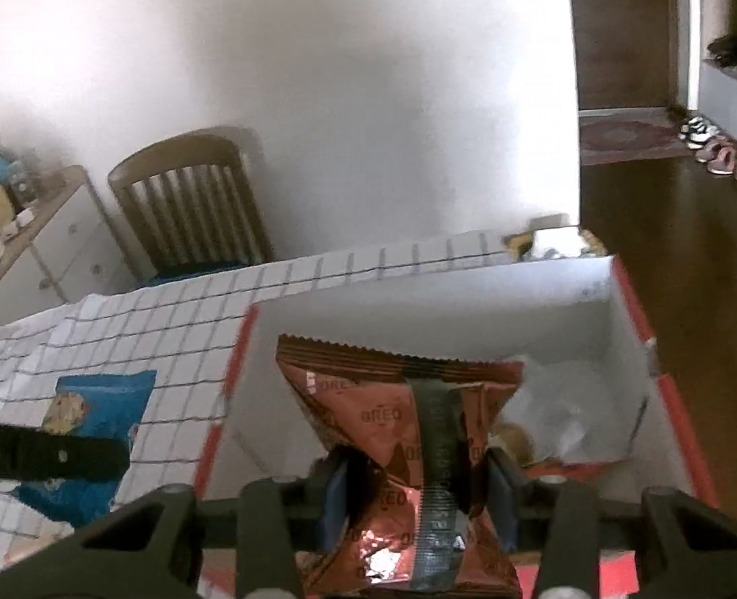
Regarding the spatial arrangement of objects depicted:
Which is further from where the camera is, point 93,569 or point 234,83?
point 234,83

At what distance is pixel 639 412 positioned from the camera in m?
0.275

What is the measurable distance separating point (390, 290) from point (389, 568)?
0.270 m

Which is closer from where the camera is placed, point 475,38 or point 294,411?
point 294,411

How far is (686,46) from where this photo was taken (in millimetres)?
2046

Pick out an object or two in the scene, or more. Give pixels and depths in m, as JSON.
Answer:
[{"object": "crumpled copper Oreo bag", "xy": [403, 420], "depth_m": 0.111}]

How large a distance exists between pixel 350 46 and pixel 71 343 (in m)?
0.813

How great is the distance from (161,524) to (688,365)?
4.794 ft

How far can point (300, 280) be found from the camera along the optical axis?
0.574m

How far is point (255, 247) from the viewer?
1220 mm

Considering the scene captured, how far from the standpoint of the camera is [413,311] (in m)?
0.372

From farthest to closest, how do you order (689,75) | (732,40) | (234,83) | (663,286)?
(689,75) > (732,40) > (663,286) > (234,83)

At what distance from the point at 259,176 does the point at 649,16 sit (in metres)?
2.336

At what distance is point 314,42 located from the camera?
1.002 m

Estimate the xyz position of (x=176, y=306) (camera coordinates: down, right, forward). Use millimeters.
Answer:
(5, -244, 603)

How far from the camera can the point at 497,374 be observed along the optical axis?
11.7 cm

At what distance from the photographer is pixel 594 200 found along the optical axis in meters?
1.904

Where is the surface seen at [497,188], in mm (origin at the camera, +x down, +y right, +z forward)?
(-284, 319, 1214)
